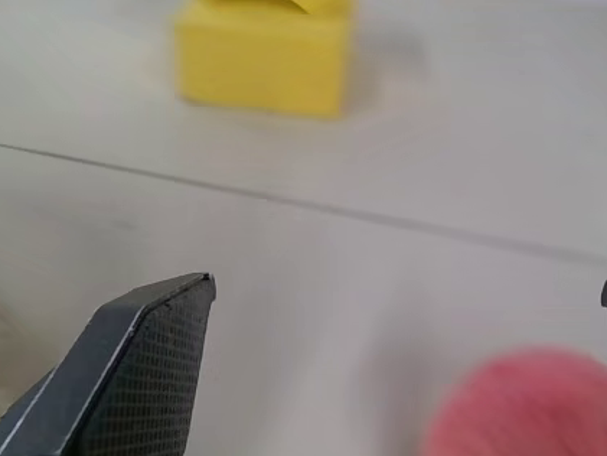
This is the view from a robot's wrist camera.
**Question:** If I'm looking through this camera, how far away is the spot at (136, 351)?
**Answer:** About 6.9 cm.

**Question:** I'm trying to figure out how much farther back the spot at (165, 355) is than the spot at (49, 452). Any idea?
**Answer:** About 2.1 cm.

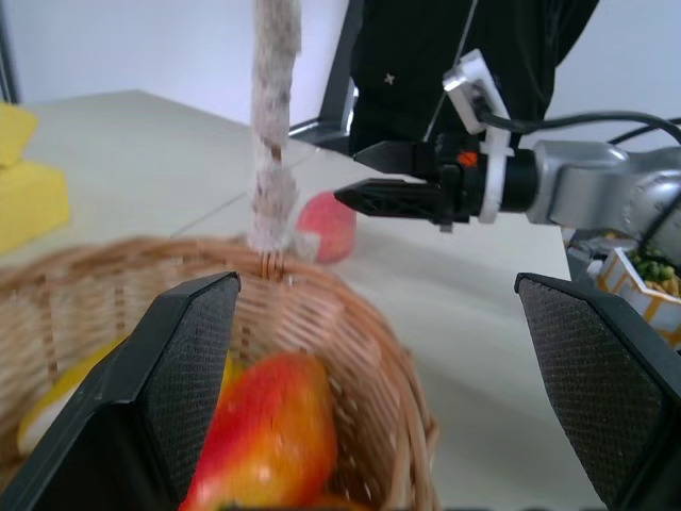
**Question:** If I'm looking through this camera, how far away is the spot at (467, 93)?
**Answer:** About 27.3 cm.

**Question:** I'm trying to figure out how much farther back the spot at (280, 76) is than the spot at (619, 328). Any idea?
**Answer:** About 9.0 cm.

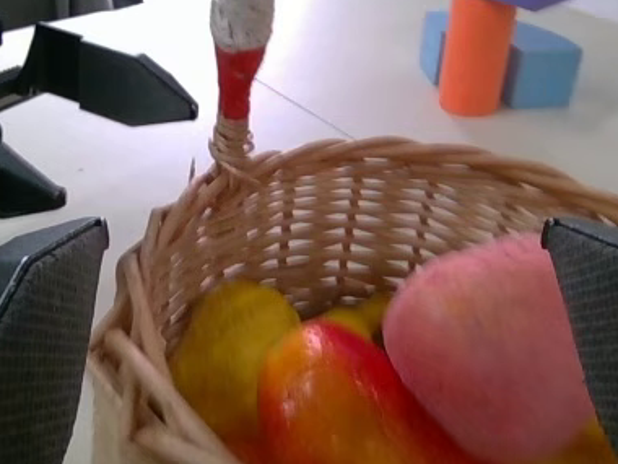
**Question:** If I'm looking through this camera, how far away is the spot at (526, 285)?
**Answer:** About 18.4 cm.

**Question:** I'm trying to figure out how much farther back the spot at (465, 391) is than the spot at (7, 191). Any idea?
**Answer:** About 3.0 cm.

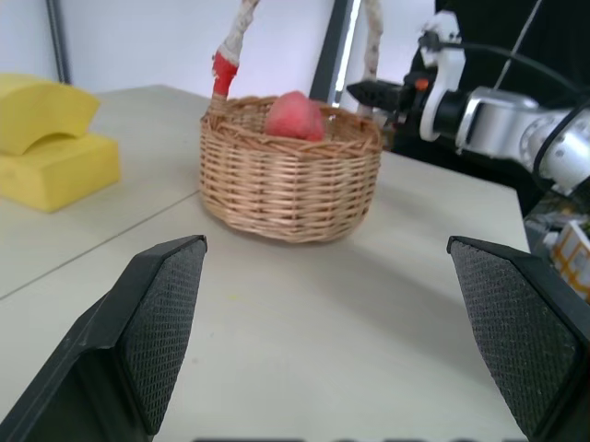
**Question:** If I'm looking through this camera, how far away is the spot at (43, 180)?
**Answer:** About 35.3 cm.

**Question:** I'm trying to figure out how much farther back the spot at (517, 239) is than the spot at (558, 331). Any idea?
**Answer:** About 41.9 cm.

